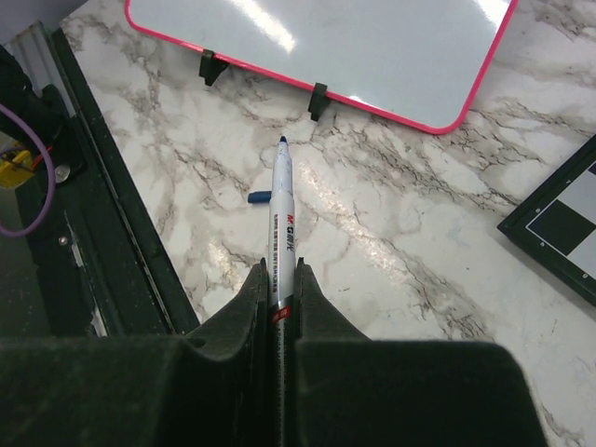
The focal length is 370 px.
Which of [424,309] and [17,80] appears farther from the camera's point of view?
[17,80]

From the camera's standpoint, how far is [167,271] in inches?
15.83

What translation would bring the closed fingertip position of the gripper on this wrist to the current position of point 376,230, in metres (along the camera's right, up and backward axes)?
(0.079, 0.015, -0.202)

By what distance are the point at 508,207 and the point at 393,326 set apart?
0.488ft

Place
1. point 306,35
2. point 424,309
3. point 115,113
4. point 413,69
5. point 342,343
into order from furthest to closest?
point 115,113 → point 306,35 → point 413,69 → point 424,309 → point 342,343

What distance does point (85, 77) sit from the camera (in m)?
0.56

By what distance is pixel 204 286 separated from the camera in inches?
14.92

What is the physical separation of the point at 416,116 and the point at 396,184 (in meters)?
0.07

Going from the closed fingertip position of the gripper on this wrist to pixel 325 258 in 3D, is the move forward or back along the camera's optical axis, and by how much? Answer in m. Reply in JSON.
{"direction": "forward", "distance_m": 0.206}

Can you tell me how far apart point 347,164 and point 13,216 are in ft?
1.50

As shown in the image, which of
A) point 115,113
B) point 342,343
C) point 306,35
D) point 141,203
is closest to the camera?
point 342,343

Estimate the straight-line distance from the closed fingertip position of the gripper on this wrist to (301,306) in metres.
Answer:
0.05

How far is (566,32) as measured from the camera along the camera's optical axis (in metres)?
0.37

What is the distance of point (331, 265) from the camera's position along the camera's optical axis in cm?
35.0

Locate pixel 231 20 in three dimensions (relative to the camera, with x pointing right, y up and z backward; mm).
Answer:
(-80, 237, -421)

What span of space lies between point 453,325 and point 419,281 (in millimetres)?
45

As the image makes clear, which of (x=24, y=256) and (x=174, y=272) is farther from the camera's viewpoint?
(x=24, y=256)

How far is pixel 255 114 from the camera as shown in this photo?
1.453 ft

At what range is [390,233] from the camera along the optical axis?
0.35 m

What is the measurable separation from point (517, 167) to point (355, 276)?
0.594ft

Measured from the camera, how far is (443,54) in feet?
1.10

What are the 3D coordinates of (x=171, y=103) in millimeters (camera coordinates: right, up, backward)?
(-173, 164, -490)

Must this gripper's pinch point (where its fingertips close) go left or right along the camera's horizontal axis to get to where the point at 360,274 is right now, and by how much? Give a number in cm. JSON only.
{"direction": "right", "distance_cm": 6.2}

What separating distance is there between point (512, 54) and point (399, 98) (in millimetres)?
139

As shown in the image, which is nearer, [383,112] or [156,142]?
[383,112]

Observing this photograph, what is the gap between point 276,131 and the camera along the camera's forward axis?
42.5cm

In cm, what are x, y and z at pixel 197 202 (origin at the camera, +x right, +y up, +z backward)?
(-11.8, 2.6, -42.0)
